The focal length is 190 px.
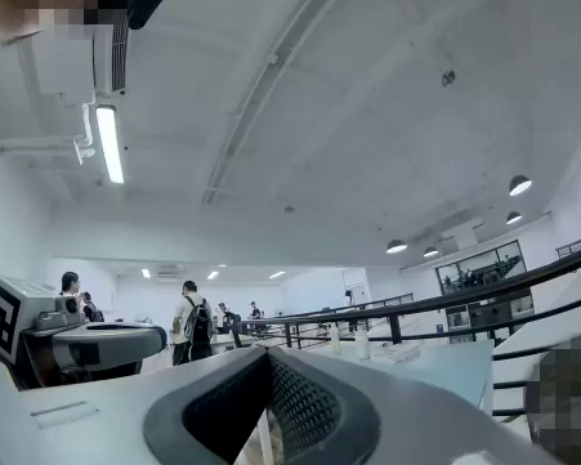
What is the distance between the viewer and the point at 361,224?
6038 millimetres

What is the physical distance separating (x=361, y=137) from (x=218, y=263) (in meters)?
3.47

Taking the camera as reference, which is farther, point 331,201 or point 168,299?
point 168,299

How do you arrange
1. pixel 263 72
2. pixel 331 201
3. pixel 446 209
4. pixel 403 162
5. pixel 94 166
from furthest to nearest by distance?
1. pixel 446 209
2. pixel 331 201
3. pixel 403 162
4. pixel 94 166
5. pixel 263 72

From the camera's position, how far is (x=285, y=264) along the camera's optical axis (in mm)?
4479

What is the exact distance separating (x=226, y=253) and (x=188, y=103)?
8.911ft

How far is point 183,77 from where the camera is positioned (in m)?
1.68

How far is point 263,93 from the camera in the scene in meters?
2.12

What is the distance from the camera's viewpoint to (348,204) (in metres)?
5.02

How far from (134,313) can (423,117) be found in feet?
29.99

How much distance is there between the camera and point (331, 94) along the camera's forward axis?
235.9 centimetres

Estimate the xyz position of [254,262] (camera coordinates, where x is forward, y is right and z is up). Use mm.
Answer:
(4080, -769, -633)

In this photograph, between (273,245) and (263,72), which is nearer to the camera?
(263,72)

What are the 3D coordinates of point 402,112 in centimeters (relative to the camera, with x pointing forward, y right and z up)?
(264.9, 176.2, 187.0)

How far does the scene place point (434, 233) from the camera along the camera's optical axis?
20.503 feet

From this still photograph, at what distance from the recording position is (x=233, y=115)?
7.239ft

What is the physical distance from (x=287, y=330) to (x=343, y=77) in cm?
327.6

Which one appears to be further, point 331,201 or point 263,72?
point 331,201

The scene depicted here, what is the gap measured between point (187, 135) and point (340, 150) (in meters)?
2.48

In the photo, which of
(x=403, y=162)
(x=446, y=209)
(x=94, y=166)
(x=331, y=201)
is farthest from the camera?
(x=446, y=209)

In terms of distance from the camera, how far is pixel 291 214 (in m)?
4.81

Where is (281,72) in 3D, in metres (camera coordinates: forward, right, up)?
(1.830, -0.058, 1.743)

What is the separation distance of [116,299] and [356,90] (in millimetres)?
8402
